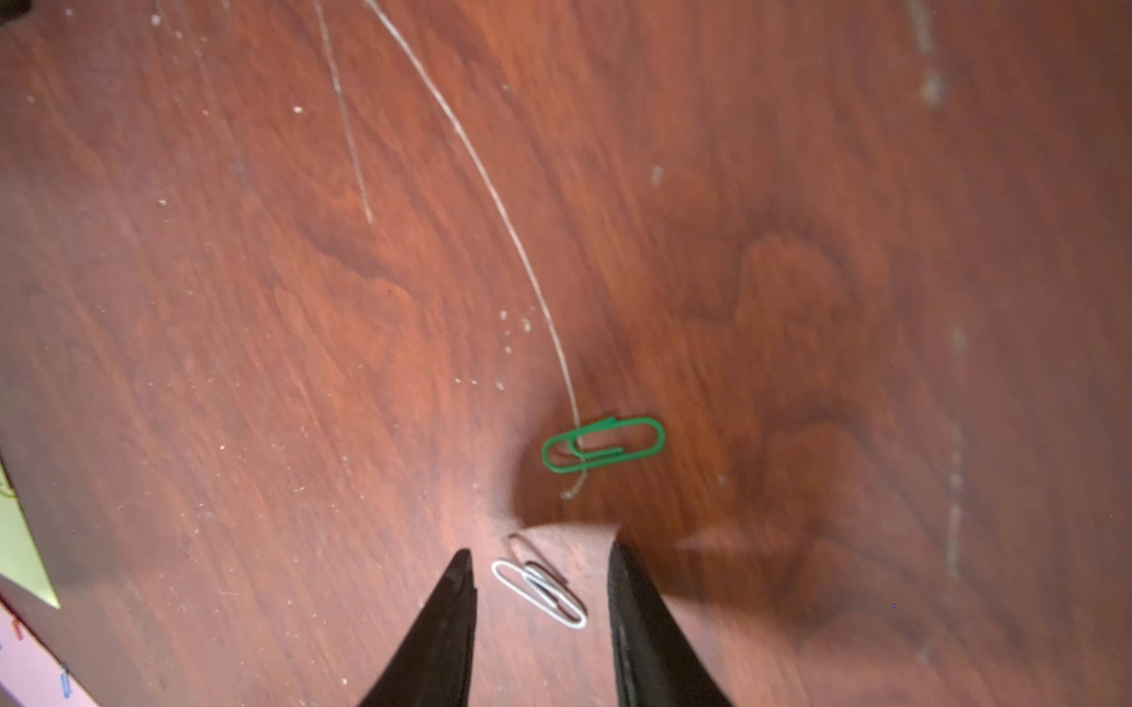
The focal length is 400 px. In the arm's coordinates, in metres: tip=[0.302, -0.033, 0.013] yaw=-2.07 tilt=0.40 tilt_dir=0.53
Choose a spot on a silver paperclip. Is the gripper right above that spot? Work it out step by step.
Silver paperclip: pixel (538, 591)
Spot straight below the gripper: (557, 554)
Gap right in the image ~ -0.006 m
Gap up in the image ~ -0.012 m
Image right, in the arm's axes = (cos(yaw), sin(yaw)) = (cos(-2.07), sin(-2.07)) = (-0.479, -0.878)
Image up, in the arm's axes = (-sin(yaw), cos(yaw)) = (0.878, -0.479)
Move = gap right * image right + gap up * image up = -0.006 * (-0.479, -0.878) + (-0.012) * (0.878, -0.479) = (-0.008, 0.011) m
Goal = tip + move = (0.302, -0.033) + (-0.008, 0.011) = (0.294, -0.022) m
Distance to move = sqrt((-0.008)**2 + 0.011**2) = 0.014 m
Lined up (within 0.02 m)? 0.014 < 0.02, so yes
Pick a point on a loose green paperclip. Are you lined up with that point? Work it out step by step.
Loose green paperclip: pixel (603, 443)
Spot straight below the gripper: (557, 554)
Gap right in the image ~ 0.010 m
Gap up in the image ~ 0.032 m
Image right, in the arm's axes = (cos(yaw), sin(yaw)) = (cos(-2.07), sin(-2.07)) = (-0.479, -0.878)
Image up, in the arm's axes = (-sin(yaw), cos(yaw)) = (0.878, -0.479)
Move = gap right * image right + gap up * image up = 0.010 * (-0.479, -0.878) + 0.032 * (0.878, -0.479) = (0.023, -0.024) m
Goal = tip + move = (0.302, -0.033) + (0.023, -0.024) = (0.325, -0.057) m
Distance to move = sqrt(0.023**2 + (-0.024)**2) = 0.033 m
Lined up (within 0.02 m)? 0.033 >= 0.02, so no
